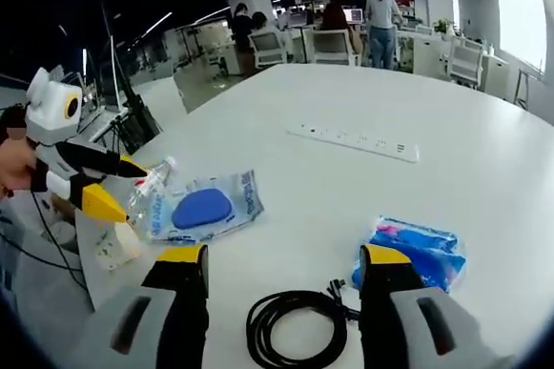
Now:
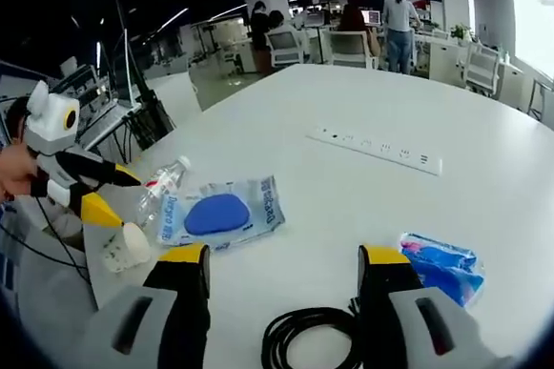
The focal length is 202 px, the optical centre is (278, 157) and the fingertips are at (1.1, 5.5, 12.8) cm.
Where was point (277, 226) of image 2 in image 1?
[256, 215]
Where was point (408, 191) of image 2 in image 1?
[384, 178]
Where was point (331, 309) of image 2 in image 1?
[310, 292]
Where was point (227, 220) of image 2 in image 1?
[211, 213]
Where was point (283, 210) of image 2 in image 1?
[262, 200]
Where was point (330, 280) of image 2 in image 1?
[308, 265]
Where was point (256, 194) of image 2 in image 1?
[237, 188]
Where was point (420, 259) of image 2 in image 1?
[396, 241]
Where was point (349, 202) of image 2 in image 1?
[325, 191]
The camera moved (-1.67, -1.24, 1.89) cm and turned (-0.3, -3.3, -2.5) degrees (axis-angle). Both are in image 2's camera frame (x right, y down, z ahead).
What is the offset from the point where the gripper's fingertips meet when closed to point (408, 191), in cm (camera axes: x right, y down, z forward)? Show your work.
Same point in image 1: (384, 178)
Lens distortion: too large to triangulate
Depth ≈ 27.2 cm
Right of the camera ≈ 20.8 cm
Down from the camera ≈ 5.5 cm
Offset = (right, down, depth) - fingertips = (20.8, 5.5, 27.2) - (1.1, 5.5, 12.8) = (19.7, 0.0, 14.4) cm
Between the fingers? no
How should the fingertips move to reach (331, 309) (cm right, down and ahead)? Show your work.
Same point in image 1: (310, 292)
Lens distortion: too large to triangulate
Depth ≈ 16.3 cm
Right of the camera ≈ 5.6 cm
Down from the camera ≈ 16.1 cm
Offset = (right, down, depth) - fingertips = (5.6, 16.1, 16.3) - (1.1, 5.5, 12.8) = (4.5, 10.6, 3.5) cm
Between the fingers? no
